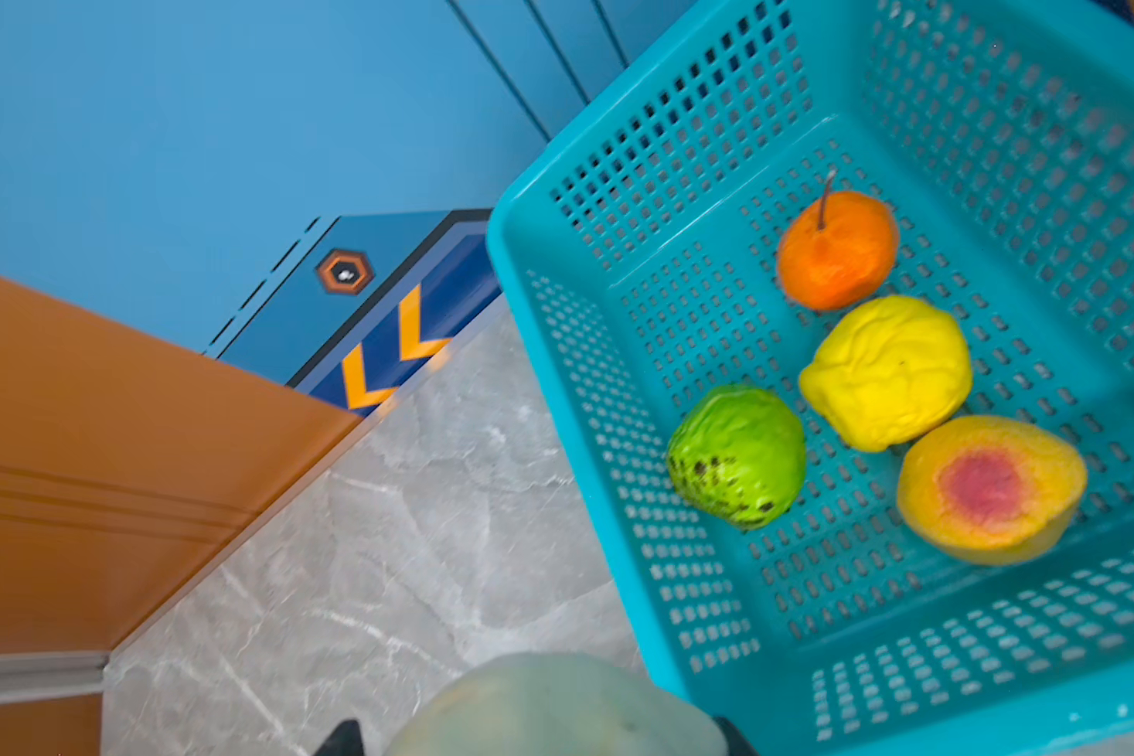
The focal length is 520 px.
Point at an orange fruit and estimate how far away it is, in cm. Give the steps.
Pixel: (839, 248)
Edges: (797, 218), (879, 286)
Size in pixels = sqrt((879 - 797)^2 + (286 - 218)^2) = 107 px
True size: about 5.8 cm
Distance from the camera = focal length * true size / size in pixels = 520 * 5.8 / 107 = 28.2 cm
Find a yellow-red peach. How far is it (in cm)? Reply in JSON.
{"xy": [991, 485], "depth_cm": 21.7}
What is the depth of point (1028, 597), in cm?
22.8
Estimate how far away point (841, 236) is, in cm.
28.6
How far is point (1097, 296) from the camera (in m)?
0.236
